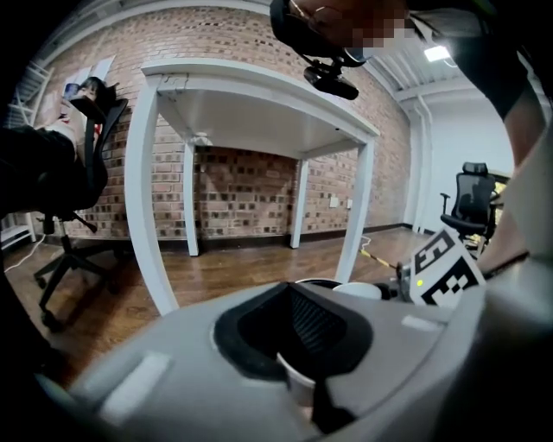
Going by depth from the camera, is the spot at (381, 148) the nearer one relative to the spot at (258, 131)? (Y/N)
N
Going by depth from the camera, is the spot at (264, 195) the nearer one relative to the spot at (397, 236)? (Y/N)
Y
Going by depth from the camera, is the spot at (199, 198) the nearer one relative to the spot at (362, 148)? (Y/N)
N
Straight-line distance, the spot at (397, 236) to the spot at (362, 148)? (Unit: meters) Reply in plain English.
About 1.690m.
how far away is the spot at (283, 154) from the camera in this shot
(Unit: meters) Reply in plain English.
Around 0.749m.
